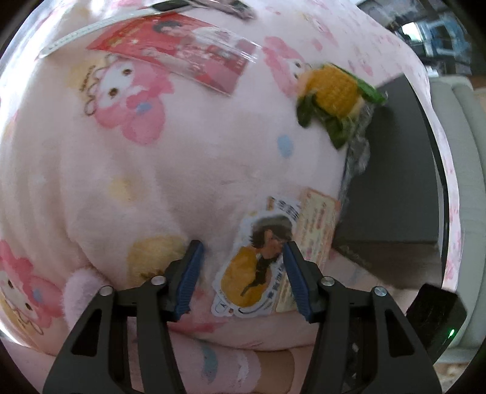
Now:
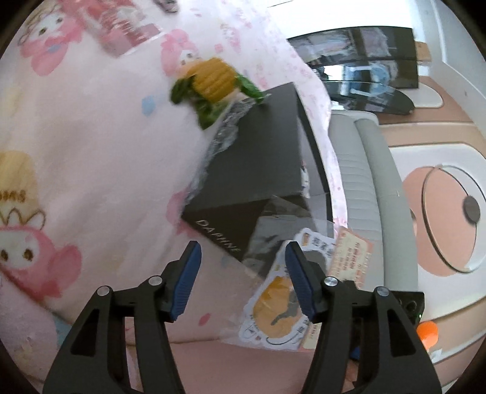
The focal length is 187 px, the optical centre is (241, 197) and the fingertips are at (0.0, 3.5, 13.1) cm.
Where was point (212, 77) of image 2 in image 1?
[335, 91]
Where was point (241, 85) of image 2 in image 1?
[363, 93]
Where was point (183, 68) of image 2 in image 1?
[299, 82]
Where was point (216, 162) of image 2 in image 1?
[356, 187]
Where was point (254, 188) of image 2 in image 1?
[397, 223]
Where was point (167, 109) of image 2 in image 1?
[301, 139]
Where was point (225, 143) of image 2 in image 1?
[361, 163]
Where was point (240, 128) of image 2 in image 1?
[369, 141]
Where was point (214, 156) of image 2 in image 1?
[352, 178]
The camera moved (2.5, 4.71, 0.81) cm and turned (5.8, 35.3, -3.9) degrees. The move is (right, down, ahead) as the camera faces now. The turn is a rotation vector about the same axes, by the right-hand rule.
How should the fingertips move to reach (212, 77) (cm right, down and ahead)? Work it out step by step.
In image 1: (335, 91)
Lens distortion: too large to triangulate
Depth by eye ≈ 16.5 cm
Right of the camera ≈ -3.1 cm
Down from the camera ≈ -12.6 cm
Offset = (right, down, depth) - fingertips = (-3.1, -12.6, 16.5) - (0.0, 3.5, 13.1) = (-3.1, -16.1, 3.4) cm
Would closing now pinch that exact spot? no
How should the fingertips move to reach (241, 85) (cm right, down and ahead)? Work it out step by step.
In image 1: (363, 93)
Lens distortion: significant, but it mostly cancels in the depth
With the camera's turn undone = (363, 93) rotated by (-5.8, -35.3, 3.9) degrees = (237, 135)
Parallax in y = 135 - 85 = 50 px
Pixels from centre = 135 - 197 = -62 px
Depth = (focal length * move down - pixels from centre * move ahead) / parallax = (187 * 4.71 - (-62) * 0.81) / 50 = (880.77 - (-50.22)) / 50 = 930.99 / 50 = 18.6 cm
Right of the camera ≈ 0.0 cm
Down from the camera ≈ -12.7 cm
Offset = (right, down, depth) - fingertips = (0.0, -12.7, 18.6) - (0.0, 3.5, 13.1) = (0.0, -16.2, 5.5) cm
Would closing now pinch that exact spot? no
